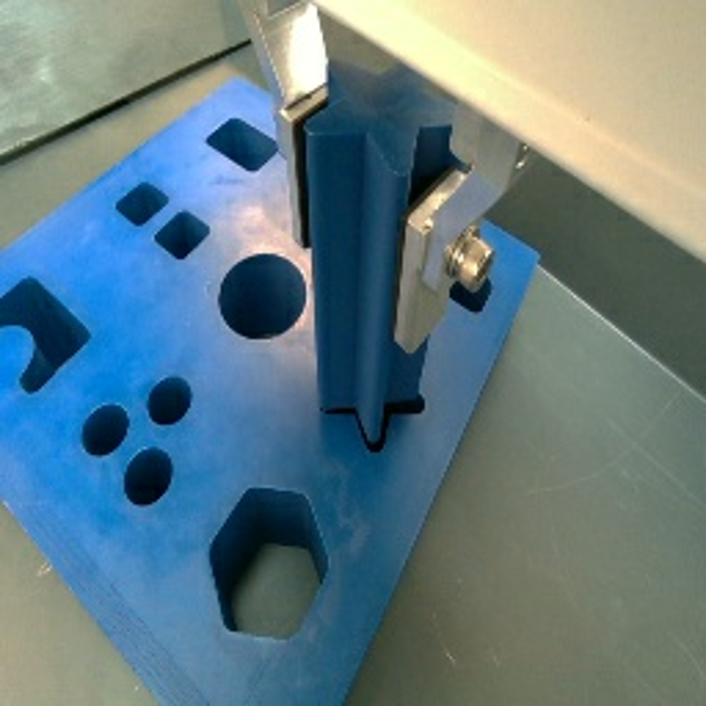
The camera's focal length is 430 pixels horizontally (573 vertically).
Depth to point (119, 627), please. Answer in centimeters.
14.4 centimeters.

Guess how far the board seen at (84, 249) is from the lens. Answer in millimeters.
222 millimeters.

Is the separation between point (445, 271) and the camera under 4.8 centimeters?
No.

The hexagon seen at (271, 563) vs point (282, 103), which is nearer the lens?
Point (282, 103).

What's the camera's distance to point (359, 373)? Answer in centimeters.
16.4 centimeters.

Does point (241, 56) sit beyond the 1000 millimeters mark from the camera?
No.

